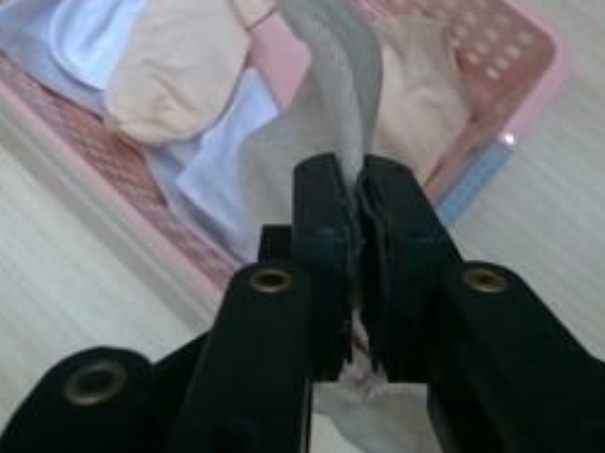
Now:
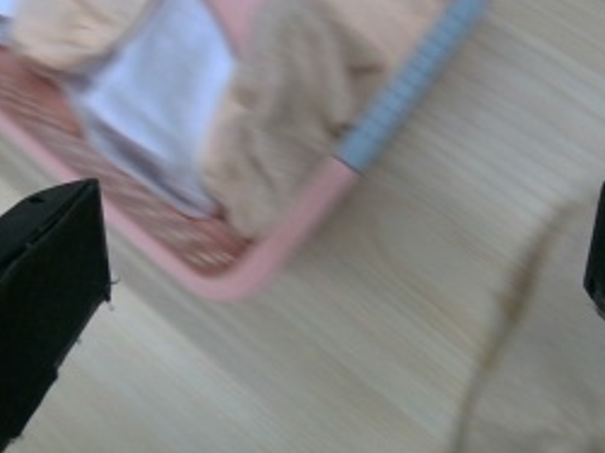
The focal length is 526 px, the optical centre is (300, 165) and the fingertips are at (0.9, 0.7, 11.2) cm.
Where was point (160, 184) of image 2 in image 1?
[228, 250]
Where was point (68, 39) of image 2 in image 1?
[157, 120]
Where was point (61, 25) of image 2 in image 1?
[152, 107]
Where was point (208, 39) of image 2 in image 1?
[271, 127]
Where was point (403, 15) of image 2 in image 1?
[434, 126]
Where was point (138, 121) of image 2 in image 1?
[218, 200]
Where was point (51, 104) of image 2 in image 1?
[137, 170]
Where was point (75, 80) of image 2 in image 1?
[157, 151]
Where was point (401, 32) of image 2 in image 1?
[431, 141]
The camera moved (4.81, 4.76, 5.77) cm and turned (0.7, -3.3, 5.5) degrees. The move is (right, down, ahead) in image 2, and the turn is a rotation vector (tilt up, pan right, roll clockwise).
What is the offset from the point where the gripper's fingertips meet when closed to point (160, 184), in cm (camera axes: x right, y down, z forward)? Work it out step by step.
In image 1: (228, 250)
Lens distortion: small
Without the rotation = (228, 250) rotated by (-0.7, 3.3, -5.5) degrees = (267, 261)
Disparity in x = 267 - 160 = 107 px
Pixels from centre = 267 - 300 = -33 px
Depth = (focal length · move right - pixels from centre · move ahead) / disparity = (526 · 4.81 - (-33) · 5.77) / 107 = (2530.06 - (-190.41)) / 107 = 2720.47 / 107 = 25.4 cm
Right of the camera = (x - centre x) · depth / focal length = (160 - 300) · 25.4 / 526 = -6.8 cm
Down from the camera = (y - centre y) · depth / focal length = (184 - 165) · 25.4 / 526 = 0.9 cm
From the fingertips = (right, down, depth) - fingertips = (-6.8, 0.9, 25.4) - (0.9, 0.7, 11.2) = (-7.7, 0.2, 14.2) cm
Would the fingertips close on that exact spot? no
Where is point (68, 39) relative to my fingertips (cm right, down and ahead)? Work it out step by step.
In image 1: (157, 120)
Lens distortion: small
Without the rotation = (157, 120) rotated by (-0.7, 3.3, -5.5) degrees = (186, 139)
Disparity in x = 186 - 68 = 118 px
Pixels from centre = 186 - 300 = -114 px
Depth = (focal length · move right - pixels from centre · move ahead) / disparity = (526 · 4.81 - (-114) · 5.77) / 118 = (2530.06 - (-657.78)) / 118 = 3187.84 / 118 = 27.0 cm
Right of the camera = (x - centre x) · depth / focal length = (68 - 300) · 27.0 / 526 = -11.9 cm
Down from the camera = (y - centre y) · depth / focal length = (39 - 165) · 27.0 / 526 = -6.5 cm
From the fingertips = (right, down, depth) - fingertips = (-11.9, -6.5, 27.0) - (0.9, 0.7, 11.2) = (-12.8, -7.2, 15.8) cm
Would the fingertips close on that exact spot? no
